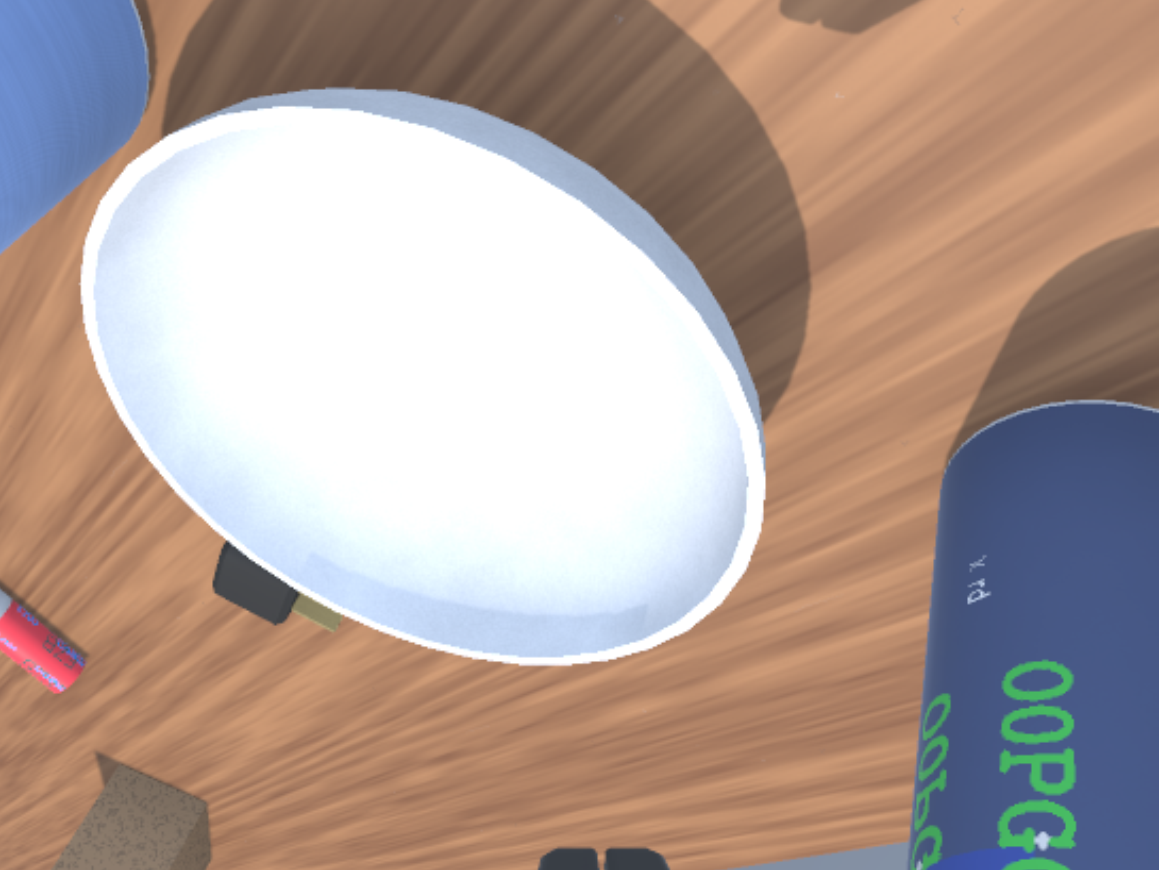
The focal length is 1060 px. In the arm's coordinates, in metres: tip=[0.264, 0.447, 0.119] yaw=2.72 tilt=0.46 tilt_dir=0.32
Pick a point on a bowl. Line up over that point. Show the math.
Bowl: at (430, 373)
Spot straight below the gripper: (784, 224)
Gap right in the picture ~ -0.074 m
Gap up in the picture ~ -0.055 m
Picture right, in the arm's axes = (cos(yaw), sin(yaw)) = (cos(2.72), sin(2.72)) = (-0.912, 0.409)
Picture up, in the arm's axes = (-sin(yaw), cos(yaw)) = (-0.409, -0.912)
Move = gap right * picture right + gap up * picture up = -0.074 * (-0.912, 0.409) + (-0.055) * (-0.409, -0.912) = (0.090, 0.020) m
Goal = tip + move = (0.264, 0.447) + (0.090, 0.020) = (0.354, 0.467) m
Length of the move = sqrt(0.090**2 + 0.020**2) = 0.092 m
Lined up before the move (within 0.02 m)? 0.092 >= 0.02, so no
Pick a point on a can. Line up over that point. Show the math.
Can: at (1040, 698)
Spot straight below the gripper: (784, 224)
Gap right in the picture ~ 0.054 m
Gap up in the picture ~ -0.027 m
Picture right, in the arm's axes = (cos(yaw), sin(yaw)) = (cos(2.72), sin(2.72)) = (-0.912, 0.409)
Picture up, in the arm's axes = (-sin(yaw), cos(yaw)) = (-0.409, -0.912)
Move = gap right * picture right + gap up * picture up = 0.054 * (-0.912, 0.409) + (-0.027) * (-0.409, -0.912) = (-0.038, 0.047) m
Goal = tip + move = (0.264, 0.447) + (-0.038, 0.047) = (0.226, 0.494) m
Length of the move = sqrt((-0.038)**2 + 0.047**2) = 0.060 m
Lined up before the move (within 0.02 m)? 0.060 >= 0.02, so no
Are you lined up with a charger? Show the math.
Charger: at (266, 592)
Spot straight below the gripper: (784, 224)
Gap right in the picture ~ -0.132 m
Gap up in the picture ~ -0.153 m
Picture right, in the arm's axes = (cos(yaw), sin(yaw)) = (cos(2.72), sin(2.72)) = (-0.912, 0.409)
Picture up, in the arm's axes = (-sin(yaw), cos(yaw)) = (-0.409, -0.912)
Move = gap right * picture right + gap up * picture up = -0.132 * (-0.912, 0.409) + (-0.153) * (-0.409, -0.912) = (0.183, 0.086) m
Goal = tip + move = (0.264, 0.447) + (0.183, 0.086) = (0.447, 0.533) m
Length of the move = sqrt(0.183**2 + 0.086**2) = 0.202 m
Lined up (within 0.02 m)? 0.202 >= 0.02, so no
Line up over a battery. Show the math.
Battery: at (11, 628)
Spot straight below the gripper: (784, 224)
Gap right in the picture ~ -0.270 m
Gap up in the picture ~ -0.243 m
Picture right, in the arm's axes = (cos(yaw), sin(yaw)) = (cos(2.72), sin(2.72)) = (-0.912, 0.409)
Picture up, in the arm's axes = (-sin(yaw), cos(yaw)) = (-0.409, -0.912)
Move = gap right * picture right + gap up * picture up = -0.270 * (-0.912, 0.409) + (-0.243) * (-0.409, -0.912) = (0.346, 0.111) m
Goal = tip + move = (0.264, 0.447) + (0.346, 0.111) = (0.610, 0.558) m
Length of the move = sqrt(0.346**2 + 0.111**2) = 0.363 m
Lined up before the move (within 0.02 m)? 0.363 >= 0.02, so no
